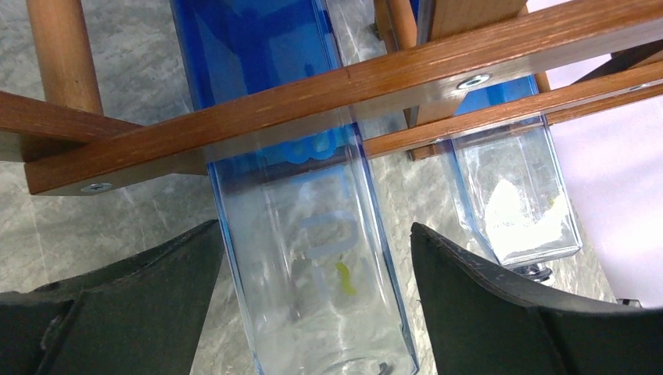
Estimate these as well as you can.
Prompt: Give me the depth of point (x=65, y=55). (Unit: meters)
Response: 0.089

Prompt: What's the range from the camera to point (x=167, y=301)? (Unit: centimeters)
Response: 9.8

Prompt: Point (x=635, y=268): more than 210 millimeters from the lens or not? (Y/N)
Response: Y

